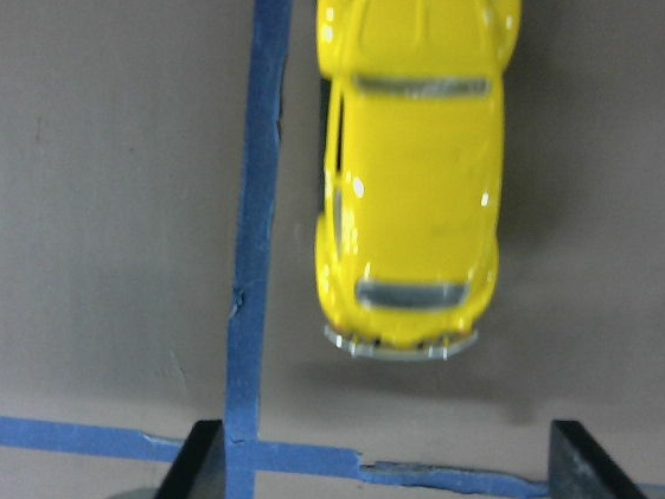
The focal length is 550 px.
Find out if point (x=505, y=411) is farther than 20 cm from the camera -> no
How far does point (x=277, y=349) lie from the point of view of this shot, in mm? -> about 167 mm
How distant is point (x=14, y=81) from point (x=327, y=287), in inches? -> about 4.2 in
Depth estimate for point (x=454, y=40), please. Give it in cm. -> about 11.5 cm
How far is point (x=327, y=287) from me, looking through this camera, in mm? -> about 134 mm
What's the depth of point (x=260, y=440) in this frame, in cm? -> about 17.3 cm
